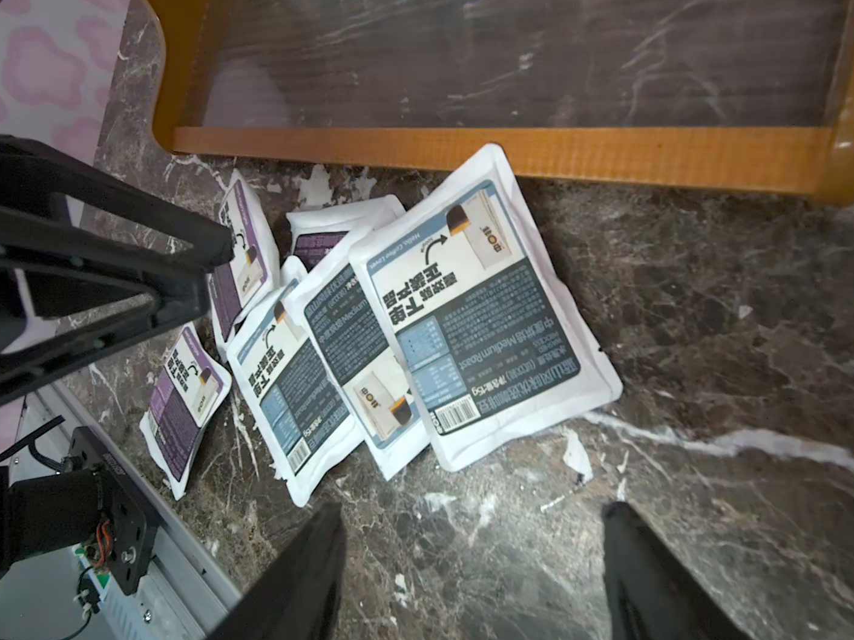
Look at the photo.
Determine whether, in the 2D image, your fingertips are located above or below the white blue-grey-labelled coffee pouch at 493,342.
below

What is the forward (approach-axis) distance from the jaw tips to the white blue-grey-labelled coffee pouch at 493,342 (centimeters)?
9.8

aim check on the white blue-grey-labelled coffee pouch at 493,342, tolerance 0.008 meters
no

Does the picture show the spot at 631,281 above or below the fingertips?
above

